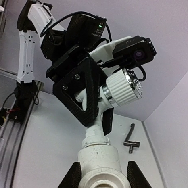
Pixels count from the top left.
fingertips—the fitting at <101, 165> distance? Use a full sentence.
Distance from the claw tips to the fitting at <101, 165> is estimated at 0.3 inches.
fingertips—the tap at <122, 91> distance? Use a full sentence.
Distance from the claw tips to the tap at <122, 91> is estimated at 2.8 inches.
